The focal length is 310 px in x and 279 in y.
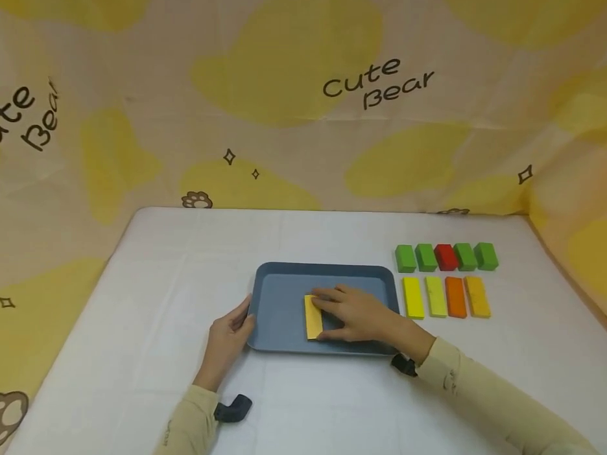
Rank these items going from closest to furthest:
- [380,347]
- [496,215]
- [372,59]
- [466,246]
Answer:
[372,59] → [380,347] → [466,246] → [496,215]

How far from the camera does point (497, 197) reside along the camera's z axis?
2.253 feet

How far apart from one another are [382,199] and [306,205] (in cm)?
18.6

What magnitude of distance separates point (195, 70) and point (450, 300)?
2.145ft

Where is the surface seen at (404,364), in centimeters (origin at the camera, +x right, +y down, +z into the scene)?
(15.9, 24.1, 48.5)

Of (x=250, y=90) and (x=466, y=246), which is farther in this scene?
(x=466, y=246)

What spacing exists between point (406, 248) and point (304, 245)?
22.3 centimetres

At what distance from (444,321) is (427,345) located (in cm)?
15.4

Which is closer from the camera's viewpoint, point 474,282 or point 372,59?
point 372,59

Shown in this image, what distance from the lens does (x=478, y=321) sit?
56.9 cm

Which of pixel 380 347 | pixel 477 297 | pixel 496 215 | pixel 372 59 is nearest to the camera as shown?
pixel 372 59

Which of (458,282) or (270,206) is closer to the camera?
(458,282)

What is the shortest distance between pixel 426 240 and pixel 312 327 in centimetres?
35.2

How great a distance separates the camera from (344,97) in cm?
53.0

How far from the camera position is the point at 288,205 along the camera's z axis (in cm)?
76.6

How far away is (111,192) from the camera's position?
61.9 cm

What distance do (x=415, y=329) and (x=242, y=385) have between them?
11.64 inches

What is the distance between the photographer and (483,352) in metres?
0.520

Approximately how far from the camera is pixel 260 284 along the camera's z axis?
2.055 ft

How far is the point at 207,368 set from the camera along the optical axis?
47.7 cm

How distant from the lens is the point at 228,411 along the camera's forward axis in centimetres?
44.4

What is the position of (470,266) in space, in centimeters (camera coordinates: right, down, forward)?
(35.2, 9.2, 64.6)

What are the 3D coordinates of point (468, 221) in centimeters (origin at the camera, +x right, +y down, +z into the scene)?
(40.7, -1.7, 75.5)
